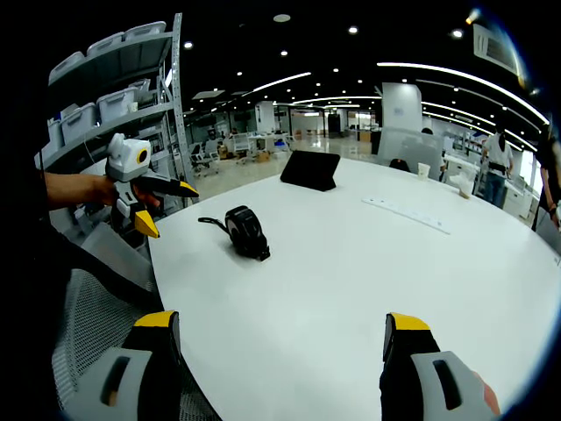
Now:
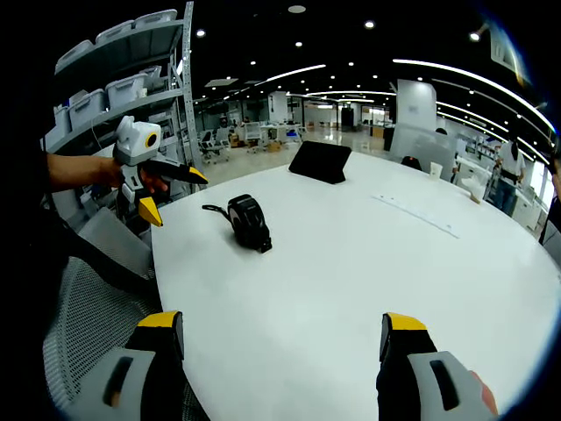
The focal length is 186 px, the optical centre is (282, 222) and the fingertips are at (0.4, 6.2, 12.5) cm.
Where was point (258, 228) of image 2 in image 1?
[256, 238]
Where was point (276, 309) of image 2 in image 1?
[278, 312]
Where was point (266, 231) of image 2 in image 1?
[263, 240]
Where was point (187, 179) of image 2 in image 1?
[178, 193]
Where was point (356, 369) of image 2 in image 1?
[357, 370]
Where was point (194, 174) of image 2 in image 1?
[185, 188]
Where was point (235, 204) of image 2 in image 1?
[232, 216]
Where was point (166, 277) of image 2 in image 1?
[166, 288]
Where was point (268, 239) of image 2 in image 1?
[266, 248]
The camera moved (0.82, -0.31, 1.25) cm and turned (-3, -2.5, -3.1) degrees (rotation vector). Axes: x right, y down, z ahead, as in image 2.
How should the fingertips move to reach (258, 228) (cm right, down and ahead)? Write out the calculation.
Match in image 1: (256, 238)
Lens distortion: small
With the camera's turn undone = (256, 238) rotated by (3, 2.5, 3.1) degrees = (264, 227)
Parallax in x = 264 - 258 = 6 px, too small to triangulate
Estimated depth ≈ 32.4 cm
Right of the camera = (x - centre x) × depth / focal length = (258 - 282) × 32.4 / 186 = -4.2 cm
Down from the camera = (y - centre y) × depth / focal length = (228 - 222) × 32.4 / 186 = 1.0 cm
From the fingertips = (right, down, depth) - fingertips = (-4.2, 1.0, 32.4) - (0.4, 6.2, 12.5) = (-4.6, -5.2, 19.9) cm
Between the fingers? no
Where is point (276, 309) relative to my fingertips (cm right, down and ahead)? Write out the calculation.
Match in image 1: (278, 312)
Lens distortion: small
With the camera's turn undone = (278, 312) rotated by (3, 2.5, 3.1) degrees = (282, 300)
Parallax in y = 300 - 309 = -9 px, too small to triangulate
Estimated depth ≈ 23.1 cm
Right of the camera ≈ -0.8 cm
Down from the camera ≈ 11.6 cm
From the fingertips = (right, down, depth) - fingertips = (-0.8, 11.6, 23.1) - (0.4, 6.2, 12.5) = (-1.2, 5.4, 10.6) cm
Between the fingers? no
